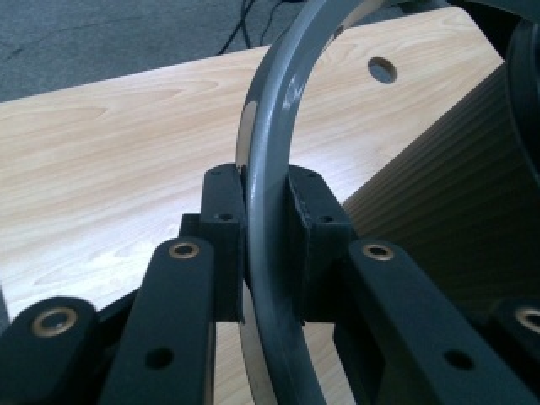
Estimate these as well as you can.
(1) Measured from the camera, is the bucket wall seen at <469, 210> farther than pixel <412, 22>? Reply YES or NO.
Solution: NO
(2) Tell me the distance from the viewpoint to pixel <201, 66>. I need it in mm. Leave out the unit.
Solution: 470
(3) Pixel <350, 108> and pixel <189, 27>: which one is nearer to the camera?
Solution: pixel <350, 108>
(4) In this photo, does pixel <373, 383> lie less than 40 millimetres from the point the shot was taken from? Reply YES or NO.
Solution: NO
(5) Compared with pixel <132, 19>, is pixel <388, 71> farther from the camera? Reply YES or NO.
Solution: NO
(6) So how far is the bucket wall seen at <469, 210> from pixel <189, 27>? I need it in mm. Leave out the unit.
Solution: 1294
